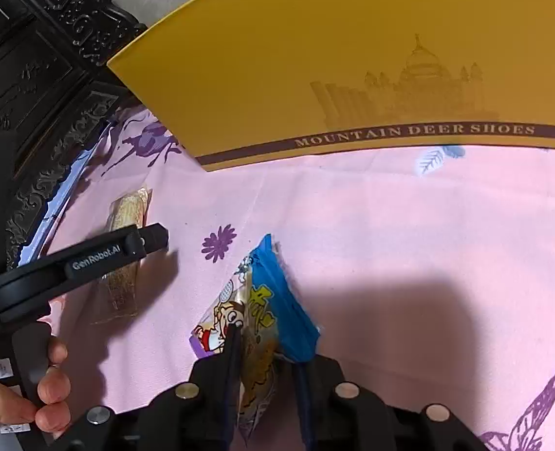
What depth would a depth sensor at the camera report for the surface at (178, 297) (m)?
Roughly 0.172 meters

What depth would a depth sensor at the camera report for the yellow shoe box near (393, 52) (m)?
Roughly 0.110 meters

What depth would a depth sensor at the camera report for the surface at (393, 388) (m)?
Roughly 0.096 meters

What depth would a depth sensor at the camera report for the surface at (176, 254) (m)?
Roughly 0.195 meters

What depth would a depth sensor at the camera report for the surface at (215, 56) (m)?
Roughly 0.138 meters

